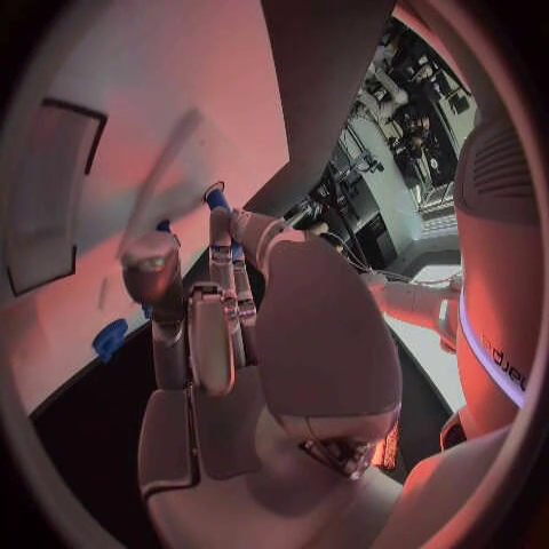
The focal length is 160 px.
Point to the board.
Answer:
(149, 93)

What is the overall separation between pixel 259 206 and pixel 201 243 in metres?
0.12

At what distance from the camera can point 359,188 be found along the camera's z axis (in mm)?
1240

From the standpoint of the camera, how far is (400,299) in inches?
13.01

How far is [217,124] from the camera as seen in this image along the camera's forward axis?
0.240 ft

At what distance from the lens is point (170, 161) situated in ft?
0.22

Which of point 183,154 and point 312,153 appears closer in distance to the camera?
point 183,154

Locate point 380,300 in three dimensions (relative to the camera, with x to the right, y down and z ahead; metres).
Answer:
(0.317, 0.060, 0.378)

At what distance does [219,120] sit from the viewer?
0.235 ft

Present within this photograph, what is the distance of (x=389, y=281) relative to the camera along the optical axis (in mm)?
382

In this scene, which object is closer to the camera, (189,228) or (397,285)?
(189,228)

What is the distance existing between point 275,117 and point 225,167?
0.177ft

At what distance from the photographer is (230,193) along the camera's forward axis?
0.16m

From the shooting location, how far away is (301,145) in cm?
18.4

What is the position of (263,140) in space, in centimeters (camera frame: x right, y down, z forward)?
(-0.7, -9.8, 12.0)

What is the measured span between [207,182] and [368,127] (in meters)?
3.15

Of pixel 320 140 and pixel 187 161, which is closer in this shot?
pixel 187 161
